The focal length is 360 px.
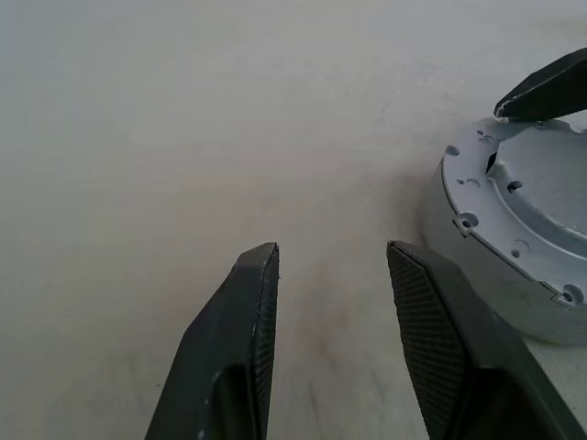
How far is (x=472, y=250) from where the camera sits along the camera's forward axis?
11.9 centimetres

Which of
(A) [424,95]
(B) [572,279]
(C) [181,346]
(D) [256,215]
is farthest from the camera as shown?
(A) [424,95]

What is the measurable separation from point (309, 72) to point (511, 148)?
5.06 inches

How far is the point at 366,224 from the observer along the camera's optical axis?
0.153m

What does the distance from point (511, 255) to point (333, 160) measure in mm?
90

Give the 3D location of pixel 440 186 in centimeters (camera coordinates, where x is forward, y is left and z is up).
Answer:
(13.4, -5.4, 1.2)

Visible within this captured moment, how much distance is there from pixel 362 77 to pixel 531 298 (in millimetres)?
161

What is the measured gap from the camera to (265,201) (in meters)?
0.156

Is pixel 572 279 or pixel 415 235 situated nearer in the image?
pixel 572 279

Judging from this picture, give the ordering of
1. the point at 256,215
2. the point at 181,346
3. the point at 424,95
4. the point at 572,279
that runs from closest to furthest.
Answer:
the point at 181,346
the point at 572,279
the point at 256,215
the point at 424,95

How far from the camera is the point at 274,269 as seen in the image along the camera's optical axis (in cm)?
9.3

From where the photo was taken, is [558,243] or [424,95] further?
[424,95]

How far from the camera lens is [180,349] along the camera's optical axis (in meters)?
0.063

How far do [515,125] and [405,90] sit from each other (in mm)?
79

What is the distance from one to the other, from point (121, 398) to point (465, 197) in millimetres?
124

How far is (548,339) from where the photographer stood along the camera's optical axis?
12.2 centimetres

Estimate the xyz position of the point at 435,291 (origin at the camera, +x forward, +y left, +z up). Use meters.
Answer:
(0.069, -0.027, -0.014)

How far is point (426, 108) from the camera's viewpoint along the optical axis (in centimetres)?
20.7

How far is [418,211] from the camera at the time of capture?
0.160 m

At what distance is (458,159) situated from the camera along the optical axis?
5.45 inches

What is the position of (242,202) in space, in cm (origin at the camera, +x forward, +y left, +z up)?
(15.5, 2.1, 0.7)

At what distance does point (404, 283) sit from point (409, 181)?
0.090m

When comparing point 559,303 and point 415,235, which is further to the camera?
point 415,235
